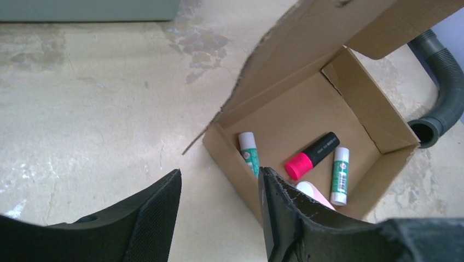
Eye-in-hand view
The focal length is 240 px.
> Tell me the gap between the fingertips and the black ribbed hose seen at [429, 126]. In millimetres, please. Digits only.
420
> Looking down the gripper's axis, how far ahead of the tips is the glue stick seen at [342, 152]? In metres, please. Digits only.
0.128
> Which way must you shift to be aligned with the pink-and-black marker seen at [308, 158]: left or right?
right
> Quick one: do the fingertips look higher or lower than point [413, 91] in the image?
lower
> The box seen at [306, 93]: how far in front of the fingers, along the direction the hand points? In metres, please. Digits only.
0.233
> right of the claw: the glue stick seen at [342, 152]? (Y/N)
Y
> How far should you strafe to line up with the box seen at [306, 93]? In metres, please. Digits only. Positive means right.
0.128
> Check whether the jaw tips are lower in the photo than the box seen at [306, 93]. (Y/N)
Y
